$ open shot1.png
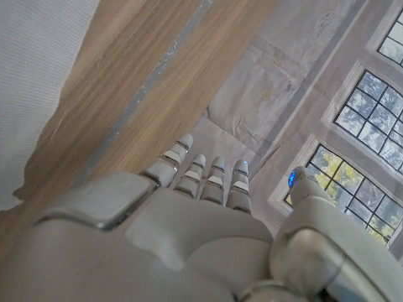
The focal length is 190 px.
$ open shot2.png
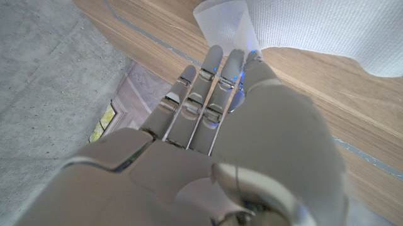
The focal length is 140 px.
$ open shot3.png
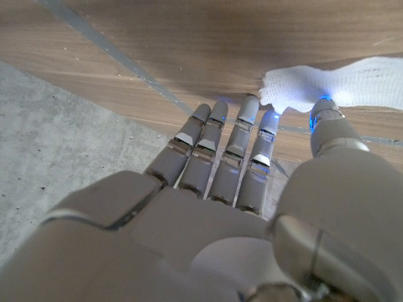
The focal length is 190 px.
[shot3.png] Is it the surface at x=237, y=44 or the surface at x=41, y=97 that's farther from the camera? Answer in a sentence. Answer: The more distant is the surface at x=41, y=97.
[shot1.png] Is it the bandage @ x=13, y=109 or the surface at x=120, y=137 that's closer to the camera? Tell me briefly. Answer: The bandage @ x=13, y=109.
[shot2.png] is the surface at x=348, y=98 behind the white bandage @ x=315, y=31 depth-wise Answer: yes
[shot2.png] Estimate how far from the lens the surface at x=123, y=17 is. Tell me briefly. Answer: Depth: 299 millimeters.
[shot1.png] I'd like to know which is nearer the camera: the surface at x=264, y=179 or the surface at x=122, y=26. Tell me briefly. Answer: the surface at x=122, y=26
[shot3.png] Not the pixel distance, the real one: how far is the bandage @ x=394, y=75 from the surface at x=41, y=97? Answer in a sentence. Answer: It comes to 404 millimeters.
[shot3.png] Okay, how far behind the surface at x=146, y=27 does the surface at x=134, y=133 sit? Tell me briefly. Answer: Roughly 355 millimeters.
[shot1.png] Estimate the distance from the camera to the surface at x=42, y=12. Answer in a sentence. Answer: That's 125 millimeters.
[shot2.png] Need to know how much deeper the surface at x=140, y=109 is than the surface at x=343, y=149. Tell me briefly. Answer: Just about 298 millimeters.
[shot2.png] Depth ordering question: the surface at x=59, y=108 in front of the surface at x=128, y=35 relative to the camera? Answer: no
